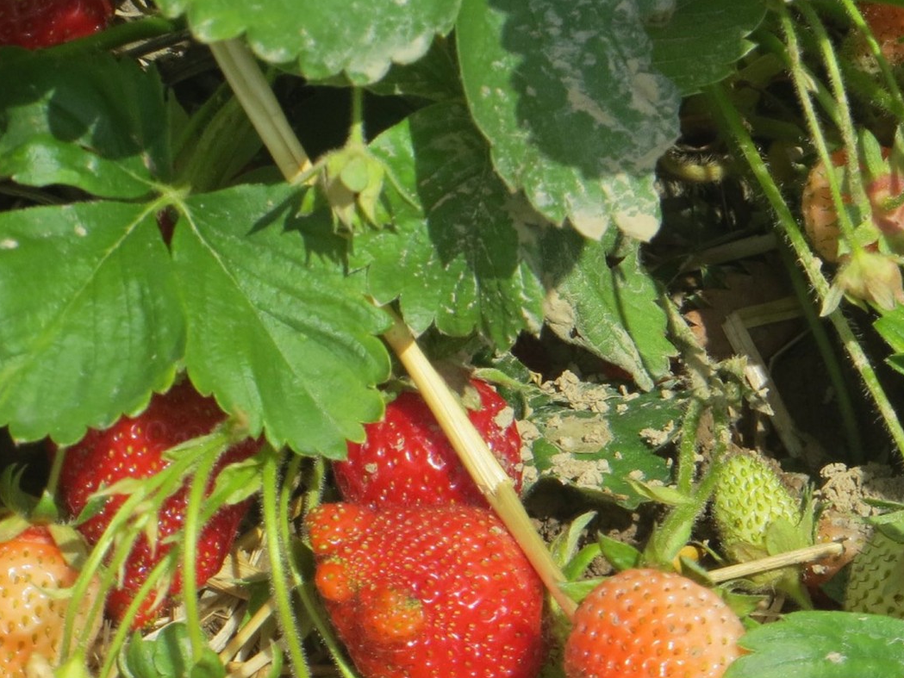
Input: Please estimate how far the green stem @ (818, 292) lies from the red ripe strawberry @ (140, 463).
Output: Taking depth into account, the green stem @ (818, 292) and the red ripe strawberry @ (140, 463) are 11.3 centimeters apart.
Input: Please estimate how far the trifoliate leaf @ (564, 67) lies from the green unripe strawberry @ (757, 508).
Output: Taking depth into account, the trifoliate leaf @ (564, 67) and the green unripe strawberry @ (757, 508) are 8.5 centimeters apart.
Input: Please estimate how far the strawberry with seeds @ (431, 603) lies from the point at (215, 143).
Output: Taking depth into account, the strawberry with seeds @ (431, 603) and the point at (215, 143) are 7.8 centimeters apart.
